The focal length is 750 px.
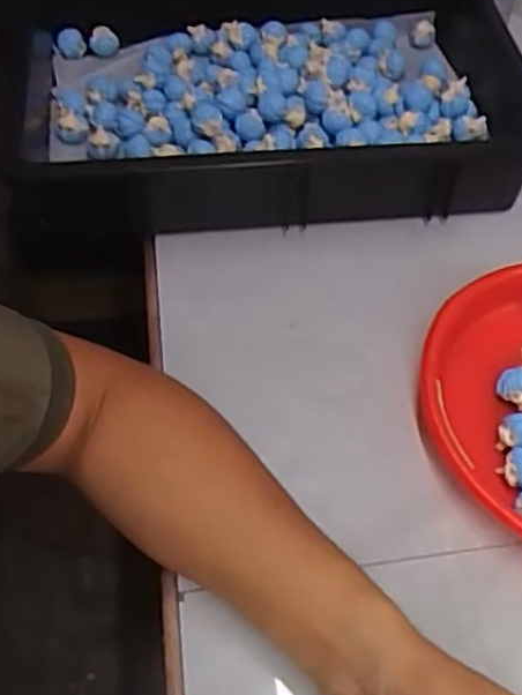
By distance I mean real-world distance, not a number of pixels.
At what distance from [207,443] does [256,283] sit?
0.195 m

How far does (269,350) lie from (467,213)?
0.756 ft

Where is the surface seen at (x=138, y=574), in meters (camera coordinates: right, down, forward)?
(-0.188, 0.349, 1.199)

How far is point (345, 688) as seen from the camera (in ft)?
1.315

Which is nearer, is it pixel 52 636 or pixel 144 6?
pixel 52 636

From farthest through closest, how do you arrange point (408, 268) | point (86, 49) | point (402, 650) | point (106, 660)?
1. point (106, 660)
2. point (86, 49)
3. point (408, 268)
4. point (402, 650)

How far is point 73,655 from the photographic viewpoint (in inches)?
44.44

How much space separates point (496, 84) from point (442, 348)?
1.076ft

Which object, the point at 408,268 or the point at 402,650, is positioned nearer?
the point at 402,650

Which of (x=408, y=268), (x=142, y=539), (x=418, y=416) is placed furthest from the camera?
(x=408, y=268)

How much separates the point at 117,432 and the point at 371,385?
0.198 m

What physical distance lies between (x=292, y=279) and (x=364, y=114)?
0.178 metres

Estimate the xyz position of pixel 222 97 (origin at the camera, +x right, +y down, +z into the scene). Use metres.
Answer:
(-0.035, -0.226, 0.674)

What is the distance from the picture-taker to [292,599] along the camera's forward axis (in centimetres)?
41.5

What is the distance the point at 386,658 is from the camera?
38.1 cm

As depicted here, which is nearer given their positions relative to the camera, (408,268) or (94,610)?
(408,268)

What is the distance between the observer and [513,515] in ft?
1.571

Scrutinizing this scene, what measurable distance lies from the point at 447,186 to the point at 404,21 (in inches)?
10.27

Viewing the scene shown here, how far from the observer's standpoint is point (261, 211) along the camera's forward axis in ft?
2.066

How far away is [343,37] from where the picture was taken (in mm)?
756

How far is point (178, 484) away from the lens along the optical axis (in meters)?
0.454

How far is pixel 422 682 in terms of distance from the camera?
0.374 meters

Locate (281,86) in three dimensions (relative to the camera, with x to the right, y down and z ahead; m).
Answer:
(0.018, -0.237, 0.671)
